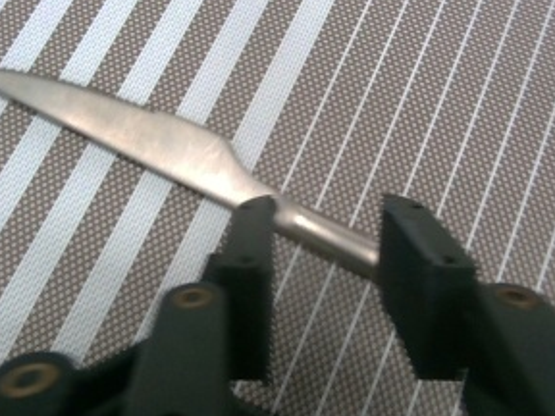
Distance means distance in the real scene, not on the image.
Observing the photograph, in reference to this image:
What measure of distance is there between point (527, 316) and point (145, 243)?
11.1 cm

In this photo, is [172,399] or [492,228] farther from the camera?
[492,228]

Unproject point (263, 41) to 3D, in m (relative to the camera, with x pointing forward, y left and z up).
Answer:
(0.153, 0.005, 0.061)

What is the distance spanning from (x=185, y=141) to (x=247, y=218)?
0.061 m

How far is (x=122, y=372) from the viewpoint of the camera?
0.221 feet

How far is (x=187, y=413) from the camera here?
48 millimetres

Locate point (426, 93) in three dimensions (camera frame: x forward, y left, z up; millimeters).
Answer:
(148, -54, 41)

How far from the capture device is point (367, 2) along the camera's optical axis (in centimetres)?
15.6

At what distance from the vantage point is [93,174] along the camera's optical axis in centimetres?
14.3

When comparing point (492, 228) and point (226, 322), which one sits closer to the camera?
point (226, 322)

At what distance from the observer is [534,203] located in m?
0.140

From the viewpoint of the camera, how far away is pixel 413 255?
8.0 centimetres

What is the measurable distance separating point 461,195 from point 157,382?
0.395 ft

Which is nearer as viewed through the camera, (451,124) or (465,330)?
(465,330)

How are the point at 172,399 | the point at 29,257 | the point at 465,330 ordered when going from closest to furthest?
the point at 172,399
the point at 465,330
the point at 29,257

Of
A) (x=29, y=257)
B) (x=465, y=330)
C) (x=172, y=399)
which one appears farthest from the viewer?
(x=29, y=257)

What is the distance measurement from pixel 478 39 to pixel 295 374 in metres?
0.135

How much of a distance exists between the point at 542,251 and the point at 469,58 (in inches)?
2.87

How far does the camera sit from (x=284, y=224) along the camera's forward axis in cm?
13.7

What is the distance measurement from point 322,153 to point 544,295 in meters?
0.087

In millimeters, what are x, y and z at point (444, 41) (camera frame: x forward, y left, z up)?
(152, -62, 62)

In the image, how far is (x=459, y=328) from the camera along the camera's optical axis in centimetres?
7.5

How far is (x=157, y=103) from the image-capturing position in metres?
0.149
